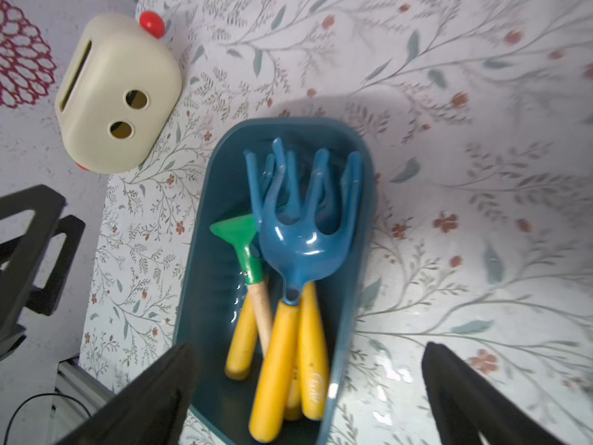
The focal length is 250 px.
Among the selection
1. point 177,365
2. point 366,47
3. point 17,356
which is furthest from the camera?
point 17,356

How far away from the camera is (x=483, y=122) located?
0.613 ft

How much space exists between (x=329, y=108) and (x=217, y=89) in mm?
187

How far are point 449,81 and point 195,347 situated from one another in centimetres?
32.7

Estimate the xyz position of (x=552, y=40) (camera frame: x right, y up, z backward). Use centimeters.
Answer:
(18.8, 12.4, -17.0)

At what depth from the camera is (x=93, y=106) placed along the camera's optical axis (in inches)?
13.20

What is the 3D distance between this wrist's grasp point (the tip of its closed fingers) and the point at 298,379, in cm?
13.8

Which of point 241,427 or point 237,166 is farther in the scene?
point 237,166

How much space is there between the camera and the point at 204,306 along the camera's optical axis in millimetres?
260

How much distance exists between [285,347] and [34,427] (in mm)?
619

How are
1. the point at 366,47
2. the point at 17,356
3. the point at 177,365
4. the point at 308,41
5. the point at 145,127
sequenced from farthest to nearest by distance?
the point at 17,356 > the point at 145,127 > the point at 308,41 > the point at 366,47 > the point at 177,365

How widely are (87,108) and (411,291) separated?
434 millimetres

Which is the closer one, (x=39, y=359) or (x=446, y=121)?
(x=446, y=121)

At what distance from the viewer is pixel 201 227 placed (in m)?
0.24

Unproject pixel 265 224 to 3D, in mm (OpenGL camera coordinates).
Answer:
(-24, -2, -201)

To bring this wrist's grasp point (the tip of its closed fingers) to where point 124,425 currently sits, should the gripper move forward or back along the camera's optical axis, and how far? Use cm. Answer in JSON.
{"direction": "back", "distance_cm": 3.1}

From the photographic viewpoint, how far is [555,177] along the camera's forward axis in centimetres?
16.2

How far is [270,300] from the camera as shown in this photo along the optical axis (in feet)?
0.86

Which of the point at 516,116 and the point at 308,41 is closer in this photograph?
the point at 516,116

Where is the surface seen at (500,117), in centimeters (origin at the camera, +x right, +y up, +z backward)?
(15.7, 7.5, -18.2)

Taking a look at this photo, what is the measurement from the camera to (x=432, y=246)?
197mm

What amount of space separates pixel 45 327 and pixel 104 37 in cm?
49.2

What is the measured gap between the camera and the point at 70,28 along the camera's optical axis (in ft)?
1.58

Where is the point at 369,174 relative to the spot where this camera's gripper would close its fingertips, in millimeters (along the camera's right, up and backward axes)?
(45, 79, -70)

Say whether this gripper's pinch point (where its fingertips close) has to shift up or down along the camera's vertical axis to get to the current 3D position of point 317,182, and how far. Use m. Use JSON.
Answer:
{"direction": "up", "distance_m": 0.078}

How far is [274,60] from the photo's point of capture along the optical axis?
1.010 feet

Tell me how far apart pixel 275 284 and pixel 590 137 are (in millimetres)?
268
